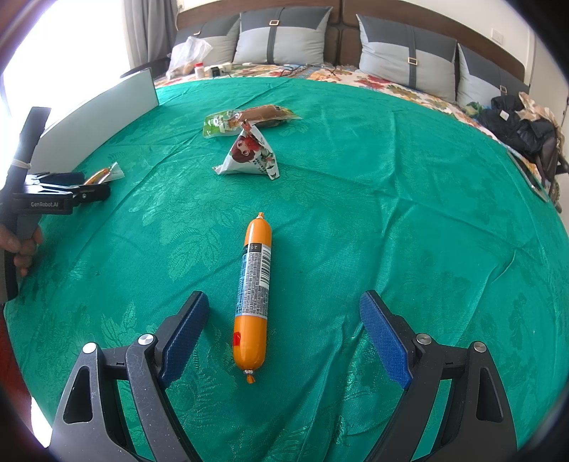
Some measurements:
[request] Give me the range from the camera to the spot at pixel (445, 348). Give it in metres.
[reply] 0.060
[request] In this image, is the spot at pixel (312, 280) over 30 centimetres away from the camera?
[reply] No
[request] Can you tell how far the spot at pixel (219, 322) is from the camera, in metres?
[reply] 0.113
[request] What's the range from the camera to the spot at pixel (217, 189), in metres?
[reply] 0.182
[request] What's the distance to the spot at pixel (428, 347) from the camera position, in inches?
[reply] 2.4
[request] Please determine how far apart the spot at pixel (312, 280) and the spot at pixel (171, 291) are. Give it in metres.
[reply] 0.089
